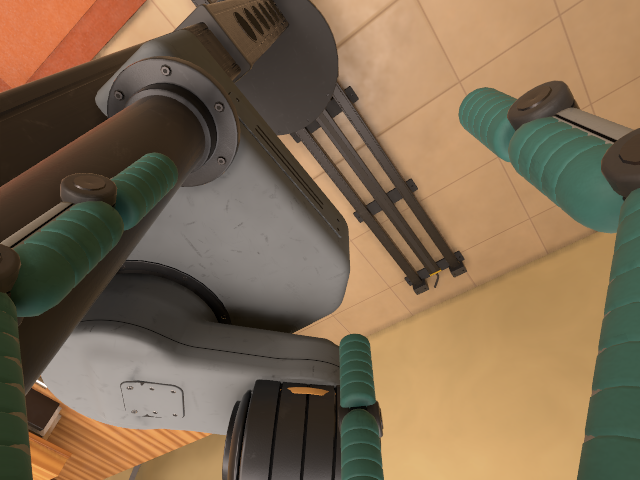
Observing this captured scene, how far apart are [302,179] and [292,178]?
0.020 m

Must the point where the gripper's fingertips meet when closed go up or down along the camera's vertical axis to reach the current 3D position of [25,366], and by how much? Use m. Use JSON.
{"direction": "down", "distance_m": 0.043}

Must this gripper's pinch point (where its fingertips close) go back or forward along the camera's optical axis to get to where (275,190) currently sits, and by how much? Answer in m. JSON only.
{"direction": "forward", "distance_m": 0.134}

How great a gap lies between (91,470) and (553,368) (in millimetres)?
1994

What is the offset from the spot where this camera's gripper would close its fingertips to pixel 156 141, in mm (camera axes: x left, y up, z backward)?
(88, 43, -34)

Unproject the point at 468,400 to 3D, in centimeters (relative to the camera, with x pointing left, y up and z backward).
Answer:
(-60.7, -65.6, -158.9)

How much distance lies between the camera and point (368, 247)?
186.9 cm

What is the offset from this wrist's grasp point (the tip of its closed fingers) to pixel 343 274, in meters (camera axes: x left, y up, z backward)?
(-0.017, -0.038, -0.178)

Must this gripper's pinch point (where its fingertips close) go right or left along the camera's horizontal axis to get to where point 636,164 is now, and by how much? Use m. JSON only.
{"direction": "right", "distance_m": 0.048}

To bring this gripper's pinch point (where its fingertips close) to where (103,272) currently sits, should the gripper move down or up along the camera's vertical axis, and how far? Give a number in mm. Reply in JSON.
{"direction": "down", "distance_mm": 20}

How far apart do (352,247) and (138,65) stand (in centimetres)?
165.7

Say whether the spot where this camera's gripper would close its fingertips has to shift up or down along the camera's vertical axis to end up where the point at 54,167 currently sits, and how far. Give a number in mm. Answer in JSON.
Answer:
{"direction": "up", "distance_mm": 21}

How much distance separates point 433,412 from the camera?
1.647 meters

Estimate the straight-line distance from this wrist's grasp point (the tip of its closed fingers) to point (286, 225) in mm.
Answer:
153

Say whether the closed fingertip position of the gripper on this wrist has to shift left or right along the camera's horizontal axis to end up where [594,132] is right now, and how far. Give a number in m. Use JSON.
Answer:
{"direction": "right", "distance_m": 0.053}

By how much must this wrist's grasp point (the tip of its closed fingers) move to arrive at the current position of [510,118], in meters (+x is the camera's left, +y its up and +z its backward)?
(-0.047, 0.025, 0.064)

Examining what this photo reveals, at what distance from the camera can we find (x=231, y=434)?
0.285 m

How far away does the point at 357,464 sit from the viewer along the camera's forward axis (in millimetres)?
143

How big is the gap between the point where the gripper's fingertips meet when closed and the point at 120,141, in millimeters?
106

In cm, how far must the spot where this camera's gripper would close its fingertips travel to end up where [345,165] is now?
150.4
